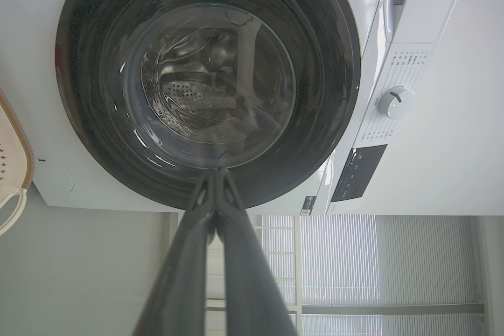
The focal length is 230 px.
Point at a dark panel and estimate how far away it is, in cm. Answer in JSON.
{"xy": [359, 171], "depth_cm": 51.2}
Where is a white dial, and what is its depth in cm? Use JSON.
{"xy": [395, 102], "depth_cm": 40.4}
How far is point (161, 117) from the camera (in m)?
0.481
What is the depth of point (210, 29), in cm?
37.4
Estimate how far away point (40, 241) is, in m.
0.630
